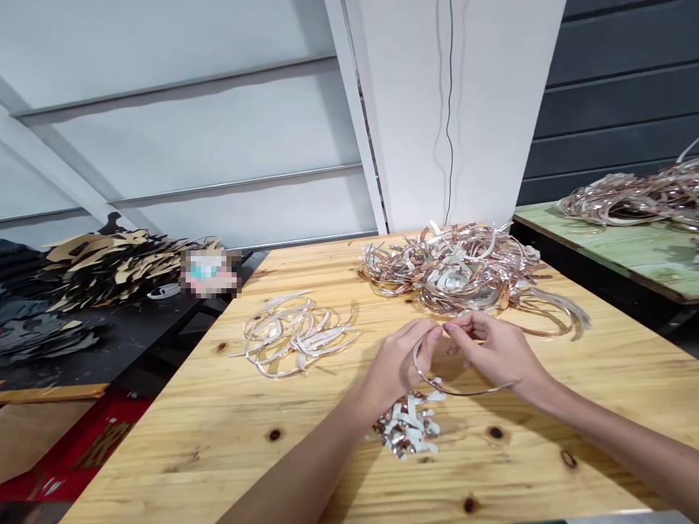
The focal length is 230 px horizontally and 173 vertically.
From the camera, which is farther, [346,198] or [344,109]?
[346,198]

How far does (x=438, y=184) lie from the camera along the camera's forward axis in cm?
69.9

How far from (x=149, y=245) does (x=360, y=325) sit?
783mm

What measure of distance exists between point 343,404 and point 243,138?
0.906 meters

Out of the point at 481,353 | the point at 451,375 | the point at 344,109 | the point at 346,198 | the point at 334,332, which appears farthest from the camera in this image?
the point at 346,198

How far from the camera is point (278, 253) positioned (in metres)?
0.841

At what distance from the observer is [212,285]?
0.688 metres

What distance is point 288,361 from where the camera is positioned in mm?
402

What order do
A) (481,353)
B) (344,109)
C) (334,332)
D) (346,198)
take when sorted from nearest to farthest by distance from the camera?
(481,353), (334,332), (344,109), (346,198)

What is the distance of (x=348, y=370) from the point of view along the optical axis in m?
0.361

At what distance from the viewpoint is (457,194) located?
715 millimetres

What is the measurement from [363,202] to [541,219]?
1.875ft

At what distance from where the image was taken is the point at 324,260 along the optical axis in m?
0.730

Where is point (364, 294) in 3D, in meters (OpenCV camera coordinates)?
(0.035, 0.099, 0.532)

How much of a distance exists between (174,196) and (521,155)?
1131mm

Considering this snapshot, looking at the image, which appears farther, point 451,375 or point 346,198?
point 346,198

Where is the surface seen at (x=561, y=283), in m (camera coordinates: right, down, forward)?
(0.439, 0.058, 0.433)

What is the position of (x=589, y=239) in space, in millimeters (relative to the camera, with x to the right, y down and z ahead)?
(606, -76, 521)

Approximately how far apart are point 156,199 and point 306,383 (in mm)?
961

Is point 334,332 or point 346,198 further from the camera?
point 346,198

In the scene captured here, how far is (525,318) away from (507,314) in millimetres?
29

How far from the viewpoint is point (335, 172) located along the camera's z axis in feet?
2.425

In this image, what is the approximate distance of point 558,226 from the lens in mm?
605
